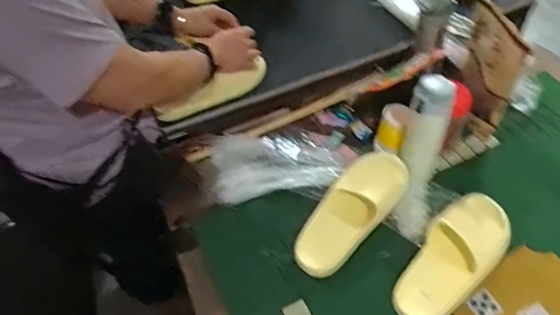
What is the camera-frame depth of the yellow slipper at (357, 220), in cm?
85.5
